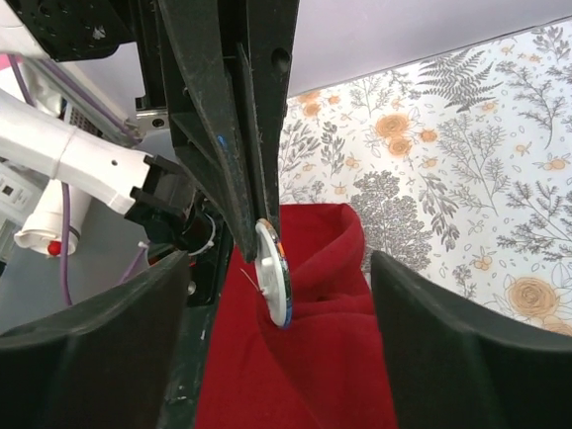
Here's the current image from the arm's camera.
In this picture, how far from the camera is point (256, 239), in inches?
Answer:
Looks like 6 in.
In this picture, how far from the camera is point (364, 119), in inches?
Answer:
Looks like 22 in.
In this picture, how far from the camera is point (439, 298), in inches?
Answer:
Looks like 4 in.
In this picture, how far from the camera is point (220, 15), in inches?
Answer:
Looks like 6 in.
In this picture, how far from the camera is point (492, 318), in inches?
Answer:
Looks like 3 in.
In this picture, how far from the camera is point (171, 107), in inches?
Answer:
Looks like 7 in.
